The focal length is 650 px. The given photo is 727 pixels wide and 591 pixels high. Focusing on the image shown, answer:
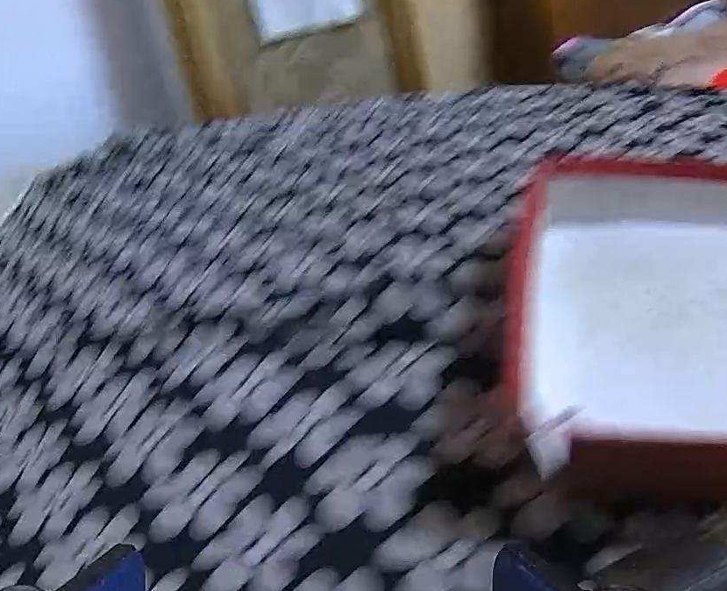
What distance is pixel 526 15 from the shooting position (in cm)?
113.9

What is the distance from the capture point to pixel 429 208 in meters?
0.386

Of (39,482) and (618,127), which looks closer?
(39,482)

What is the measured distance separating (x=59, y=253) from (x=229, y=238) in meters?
0.140

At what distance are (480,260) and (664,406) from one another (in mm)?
127

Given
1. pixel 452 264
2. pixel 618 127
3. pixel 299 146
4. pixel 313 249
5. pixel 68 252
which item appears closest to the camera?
pixel 452 264

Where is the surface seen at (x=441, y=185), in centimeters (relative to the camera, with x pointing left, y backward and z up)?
(-5.0, -41.4, 7.1)

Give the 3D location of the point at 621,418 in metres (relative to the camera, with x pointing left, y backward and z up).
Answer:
(-0.088, -0.208, -0.039)

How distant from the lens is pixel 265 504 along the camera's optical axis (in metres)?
0.204

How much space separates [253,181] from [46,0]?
59.7cm

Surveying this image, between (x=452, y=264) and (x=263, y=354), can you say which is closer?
(x=263, y=354)

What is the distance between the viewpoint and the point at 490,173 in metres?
0.422

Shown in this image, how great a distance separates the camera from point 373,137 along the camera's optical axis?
523 millimetres

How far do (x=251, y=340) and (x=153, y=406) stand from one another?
0.054 meters

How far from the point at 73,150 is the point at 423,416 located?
84.5 centimetres

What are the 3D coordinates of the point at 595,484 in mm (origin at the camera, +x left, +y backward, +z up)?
(-64, -167, -50)

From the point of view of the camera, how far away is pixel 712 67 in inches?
38.09

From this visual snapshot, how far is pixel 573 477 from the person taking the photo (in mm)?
166

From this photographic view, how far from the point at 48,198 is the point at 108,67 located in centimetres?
41.6

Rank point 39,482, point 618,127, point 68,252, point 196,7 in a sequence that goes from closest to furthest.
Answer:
point 39,482 → point 68,252 → point 618,127 → point 196,7

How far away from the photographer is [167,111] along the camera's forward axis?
954 millimetres

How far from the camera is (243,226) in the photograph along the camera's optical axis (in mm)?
412
